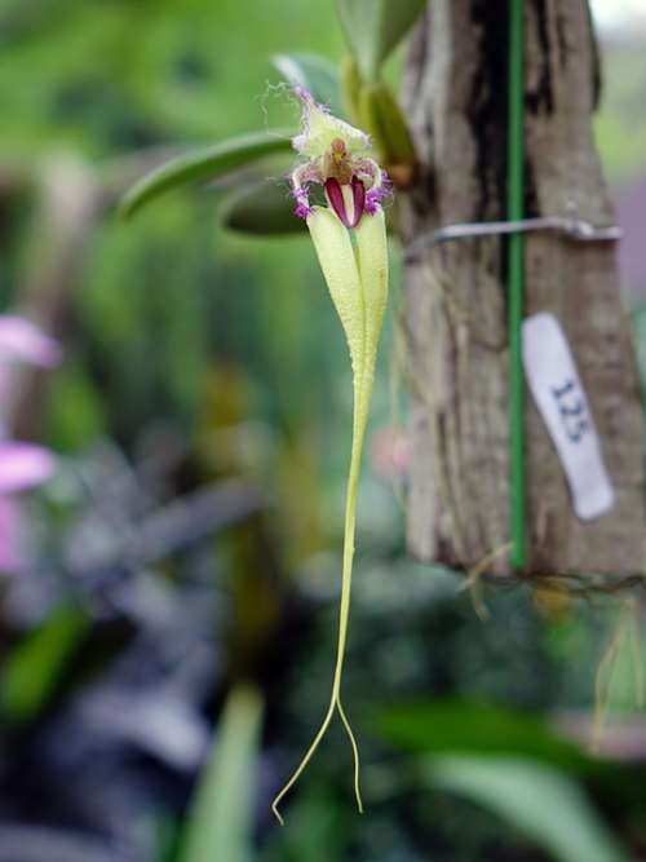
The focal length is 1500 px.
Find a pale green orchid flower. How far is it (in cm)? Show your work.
Pixel: (355, 310)
Opposite edges: (345, 124), (361, 807)
Span in the image = sqrt((361 - 345)^2 + (807 - 124)^2) = 683 px
True span: about 13.5 cm
Depth = focal length * true span / span in the image = 1500 * 13.5 / 683 = 29.6 cm
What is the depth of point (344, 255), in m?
0.29
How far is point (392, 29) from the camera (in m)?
0.40
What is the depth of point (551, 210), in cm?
44.0
